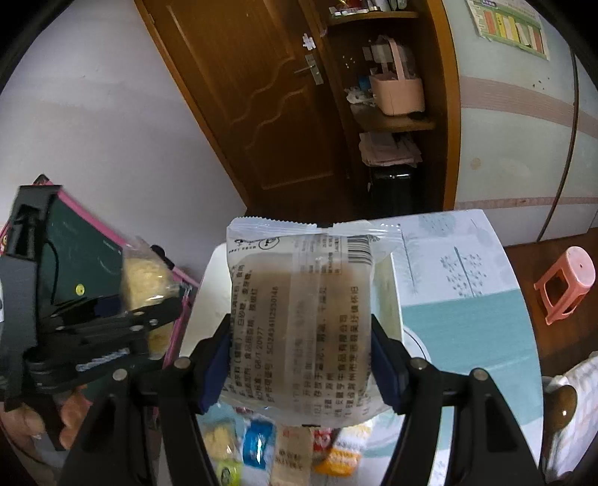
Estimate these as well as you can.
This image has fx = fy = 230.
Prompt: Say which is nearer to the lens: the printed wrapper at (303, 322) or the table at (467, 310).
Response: The printed wrapper

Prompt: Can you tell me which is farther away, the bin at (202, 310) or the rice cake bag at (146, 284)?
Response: The bin

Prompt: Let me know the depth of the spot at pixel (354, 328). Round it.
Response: 9 cm

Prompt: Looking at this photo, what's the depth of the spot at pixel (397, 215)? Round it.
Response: 115 cm

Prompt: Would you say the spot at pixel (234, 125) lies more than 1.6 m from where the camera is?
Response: Nope

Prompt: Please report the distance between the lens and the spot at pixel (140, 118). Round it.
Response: 76 cm

